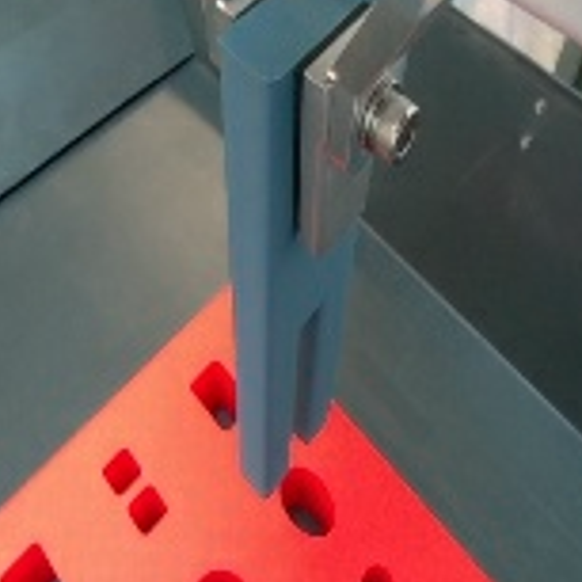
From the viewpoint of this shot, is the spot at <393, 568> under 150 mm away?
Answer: no
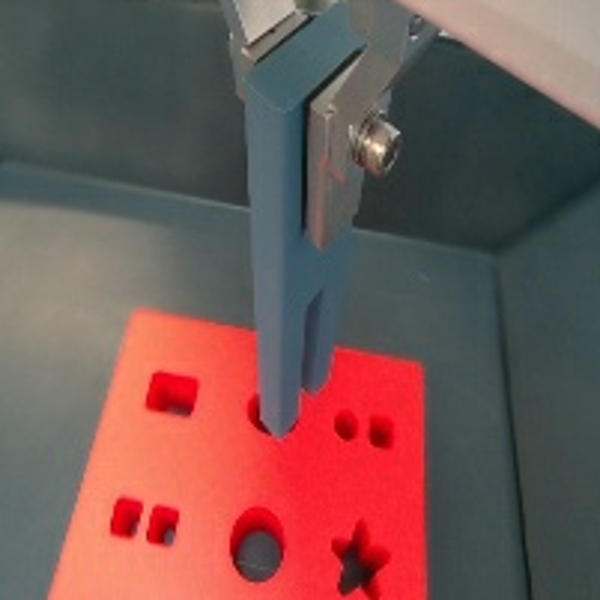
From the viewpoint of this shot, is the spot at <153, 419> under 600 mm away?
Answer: yes
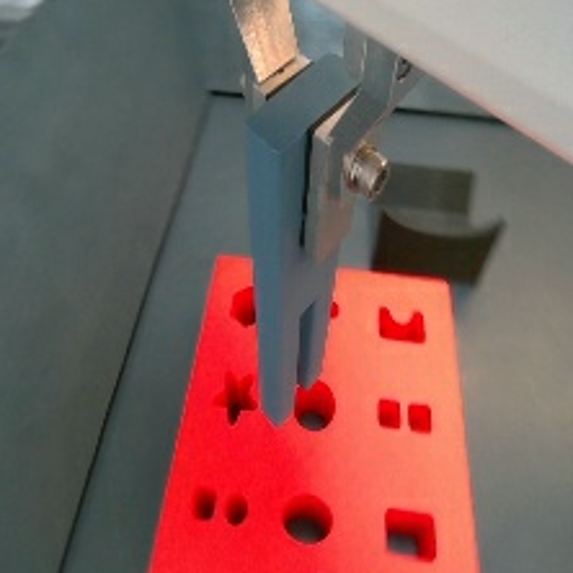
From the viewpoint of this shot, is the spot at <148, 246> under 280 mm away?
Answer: no
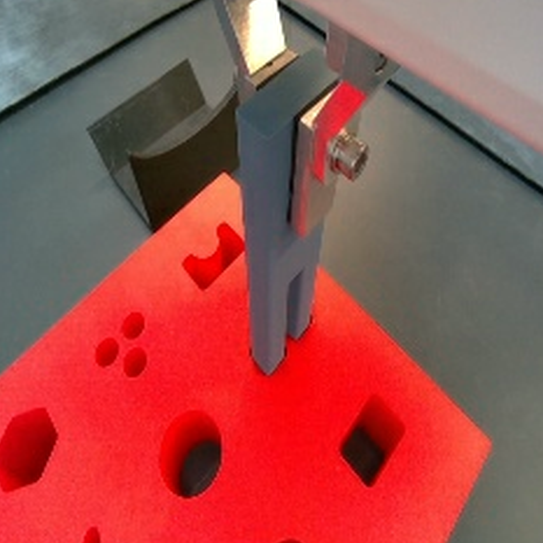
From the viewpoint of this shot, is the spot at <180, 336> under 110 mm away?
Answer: no
